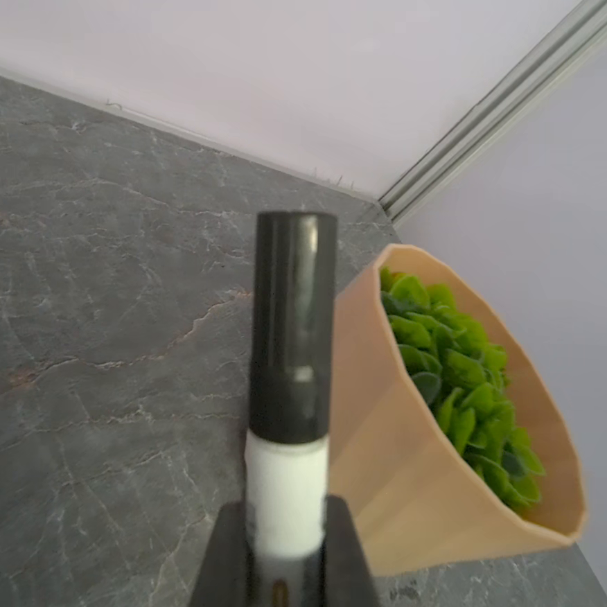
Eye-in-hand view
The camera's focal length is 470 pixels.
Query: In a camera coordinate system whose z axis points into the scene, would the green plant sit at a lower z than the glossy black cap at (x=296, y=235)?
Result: no
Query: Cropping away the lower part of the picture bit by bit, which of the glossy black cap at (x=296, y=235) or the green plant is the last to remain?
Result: the glossy black cap
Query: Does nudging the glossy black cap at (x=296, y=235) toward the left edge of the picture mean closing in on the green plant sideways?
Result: no
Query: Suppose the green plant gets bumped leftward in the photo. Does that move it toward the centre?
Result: yes
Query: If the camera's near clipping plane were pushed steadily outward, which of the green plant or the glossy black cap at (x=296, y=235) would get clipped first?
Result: the glossy black cap
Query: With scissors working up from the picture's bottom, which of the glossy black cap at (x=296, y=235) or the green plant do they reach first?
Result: the green plant
